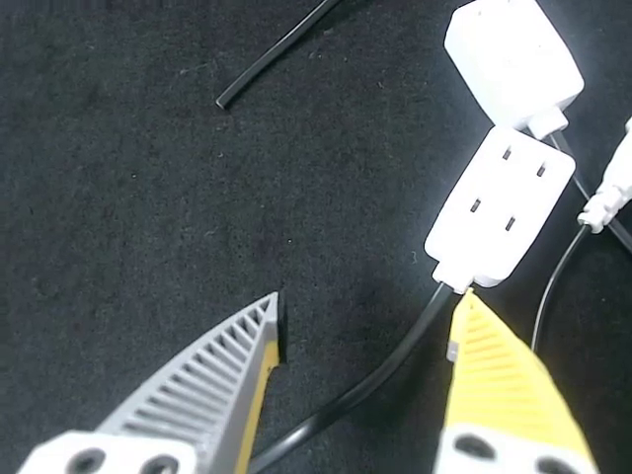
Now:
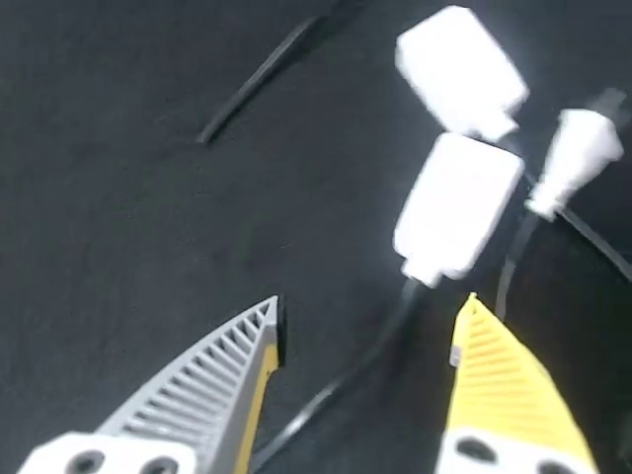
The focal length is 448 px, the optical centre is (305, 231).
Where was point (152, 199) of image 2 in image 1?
[157, 165]
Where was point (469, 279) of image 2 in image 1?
[500, 288]
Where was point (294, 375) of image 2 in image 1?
[299, 373]
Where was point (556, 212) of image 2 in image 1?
[603, 223]
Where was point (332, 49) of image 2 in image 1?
[370, 18]
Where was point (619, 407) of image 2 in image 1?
out of view
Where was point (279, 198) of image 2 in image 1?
[298, 179]
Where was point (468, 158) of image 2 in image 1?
[517, 155]
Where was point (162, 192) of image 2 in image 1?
[168, 158]
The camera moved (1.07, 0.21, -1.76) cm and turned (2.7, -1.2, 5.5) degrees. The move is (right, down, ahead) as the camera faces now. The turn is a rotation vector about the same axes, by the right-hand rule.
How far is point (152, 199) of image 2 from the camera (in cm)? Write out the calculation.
In image 1: (157, 165)
Lens distortion: small
With the camera's turn undone = (157, 165) rotated by (-2.7, 1.2, -5.5) degrees = (163, 201)
Parallax in x = 163 - 152 = 11 px
Pixels from centre = 163 - 305 = -142 px
Depth = (focal length × move right - pixels from centre × move ahead) / parallax = (448 × 1.07 - (-142) × (-1.76)) / 11 = (479.36 - 249.92) / 11 = 229.44 / 11 = 20.9 cm
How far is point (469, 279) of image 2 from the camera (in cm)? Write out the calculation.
In image 1: (500, 288)
Lens distortion: small
With the camera's turn undone = (500, 288) rotated by (-2.7, 1.2, -5.5) degrees = (518, 290)
Parallax in x = 518 - 469 = 49 px
Pixels from centre = 518 - 305 = 213 px
Depth = (focal length × move right - pixels from centre × move ahead) / parallax = (448 × 1.07 - 213 × (-1.76)) / 49 = (479.36 - (-374.88)) / 49 = 854.24 / 49 = 17.4 cm
